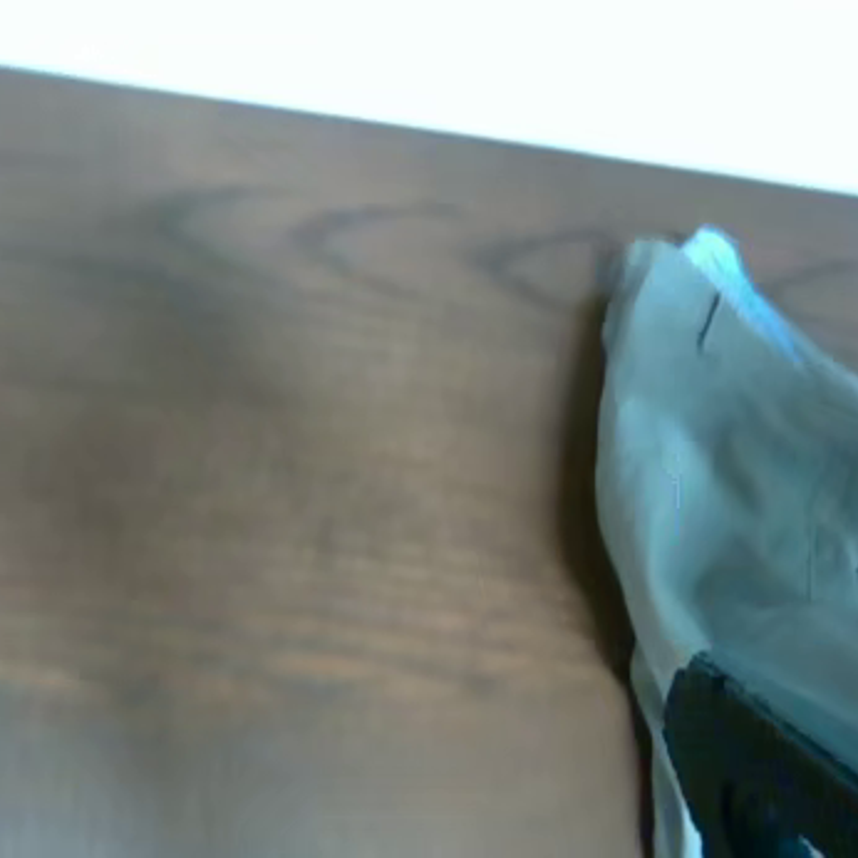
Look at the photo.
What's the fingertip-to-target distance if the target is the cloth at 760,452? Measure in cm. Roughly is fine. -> 42 centimetres.
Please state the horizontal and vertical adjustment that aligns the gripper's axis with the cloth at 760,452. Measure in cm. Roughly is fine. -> Right 24 centimetres; down 14 centimetres.
